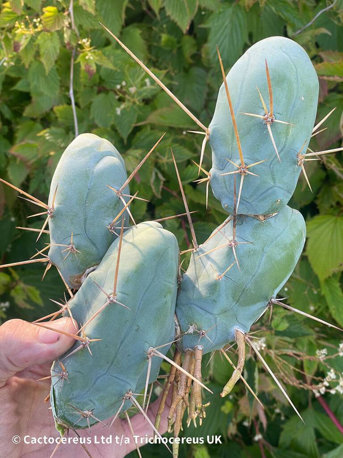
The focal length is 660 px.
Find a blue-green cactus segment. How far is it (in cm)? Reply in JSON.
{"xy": [119, 326], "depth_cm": 29.5}
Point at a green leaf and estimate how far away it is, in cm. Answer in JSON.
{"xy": [230, 34], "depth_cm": 47.4}
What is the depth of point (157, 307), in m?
0.301
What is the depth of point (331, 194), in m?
0.540
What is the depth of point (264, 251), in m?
0.309
